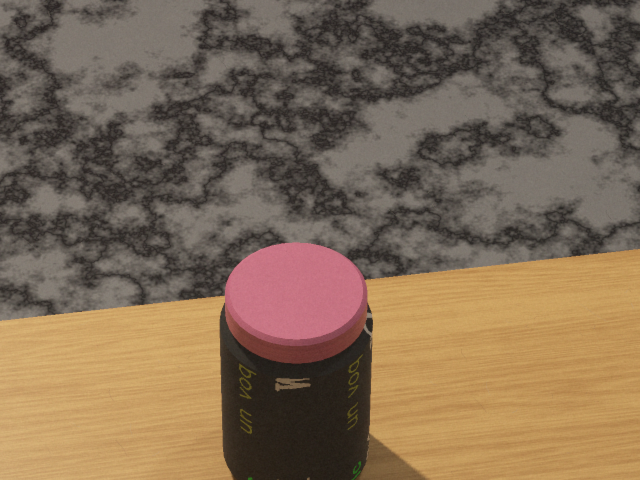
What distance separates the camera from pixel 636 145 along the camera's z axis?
2.291 meters

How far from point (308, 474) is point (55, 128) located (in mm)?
1129

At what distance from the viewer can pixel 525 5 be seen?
2.417 m

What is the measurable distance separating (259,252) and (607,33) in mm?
1248

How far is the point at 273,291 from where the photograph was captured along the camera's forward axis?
1173 mm

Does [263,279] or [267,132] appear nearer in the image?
[263,279]

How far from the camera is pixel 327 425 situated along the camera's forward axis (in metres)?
1.191

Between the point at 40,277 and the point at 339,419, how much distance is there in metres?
1.013

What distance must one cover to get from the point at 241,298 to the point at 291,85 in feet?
3.875

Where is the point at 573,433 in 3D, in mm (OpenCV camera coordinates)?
(118, 90, 1262)

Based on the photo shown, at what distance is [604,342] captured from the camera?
51.27 inches

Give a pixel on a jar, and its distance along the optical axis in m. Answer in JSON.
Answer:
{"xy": [296, 365], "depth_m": 1.164}

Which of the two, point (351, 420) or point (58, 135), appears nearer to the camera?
point (351, 420)

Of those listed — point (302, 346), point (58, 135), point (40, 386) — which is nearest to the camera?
point (302, 346)

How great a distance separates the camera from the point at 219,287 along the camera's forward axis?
2.171 m

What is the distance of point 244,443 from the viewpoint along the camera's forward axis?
3.964 ft

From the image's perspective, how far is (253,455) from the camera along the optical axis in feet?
3.967

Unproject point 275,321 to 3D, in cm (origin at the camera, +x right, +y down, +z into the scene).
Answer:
(-1.9, 3.5, 116.1)
